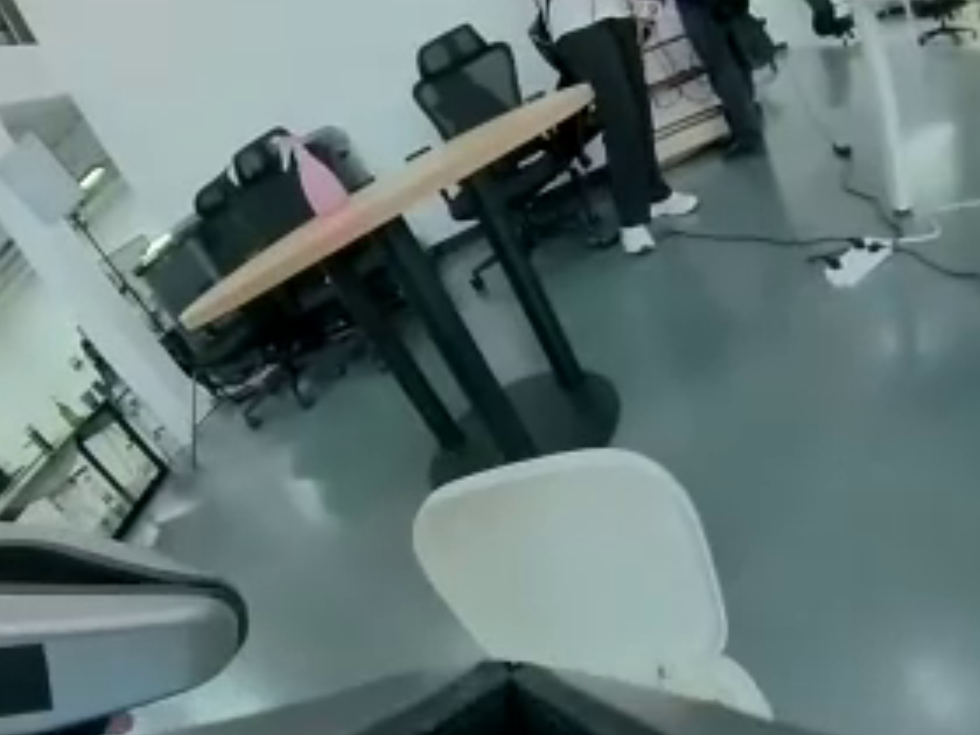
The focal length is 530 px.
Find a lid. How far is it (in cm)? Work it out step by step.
Pixel: (572, 572)
Edge pixels: (414, 522), (721, 589)
Span in pixels = √((721 − 414)² + (589 − 522)²) = 314 px
Physical span ≈ 20.8 cm
Distance from the camera = focal length × physical span ÷ span in pixels = 530 × 20.8 ÷ 314 = 35.1 cm
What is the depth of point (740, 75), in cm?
221.0
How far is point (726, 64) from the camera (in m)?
2.186
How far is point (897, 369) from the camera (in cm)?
96.6
